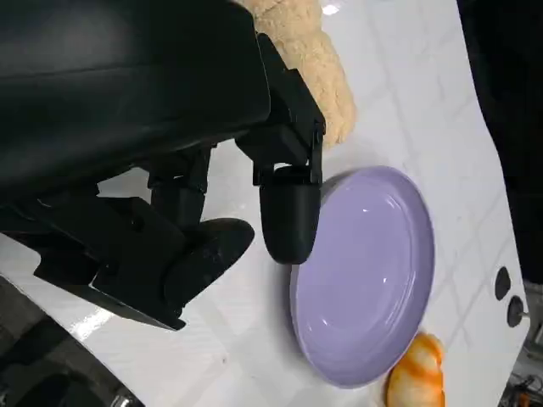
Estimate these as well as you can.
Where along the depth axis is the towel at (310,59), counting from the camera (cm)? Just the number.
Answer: 20
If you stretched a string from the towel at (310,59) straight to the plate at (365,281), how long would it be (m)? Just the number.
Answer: 0.22
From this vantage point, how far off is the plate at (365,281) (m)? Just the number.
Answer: 0.33
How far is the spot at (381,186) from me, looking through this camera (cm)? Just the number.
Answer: 32
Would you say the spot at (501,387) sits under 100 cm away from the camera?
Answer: yes
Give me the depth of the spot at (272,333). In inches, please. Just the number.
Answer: 11
